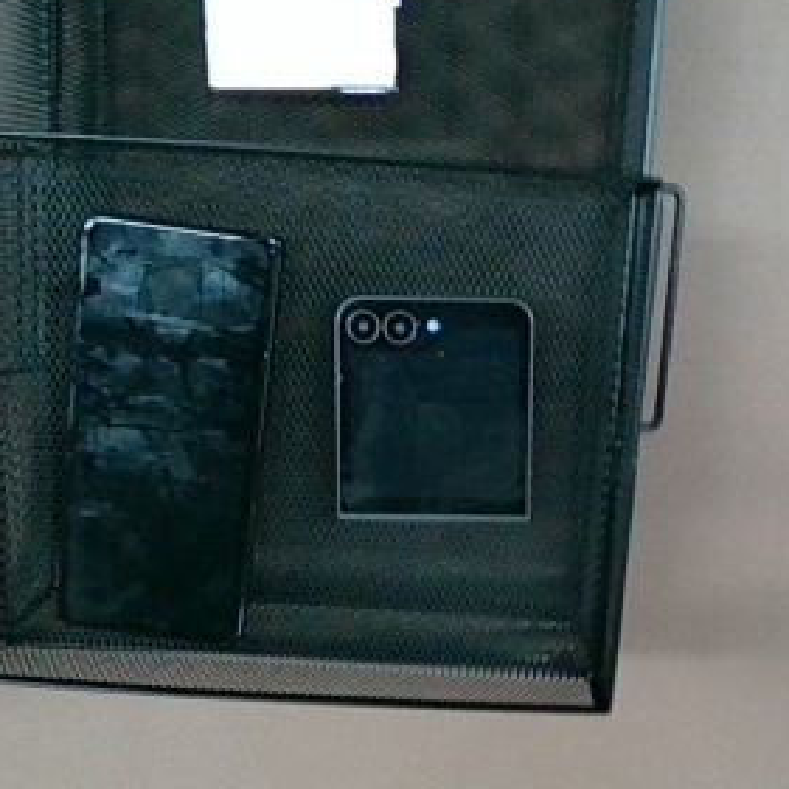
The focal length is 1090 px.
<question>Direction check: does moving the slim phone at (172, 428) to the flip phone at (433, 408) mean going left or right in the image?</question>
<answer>right</answer>
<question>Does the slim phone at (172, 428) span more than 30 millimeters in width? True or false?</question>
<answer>true</answer>
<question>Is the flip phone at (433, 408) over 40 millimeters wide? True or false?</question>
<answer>true</answer>
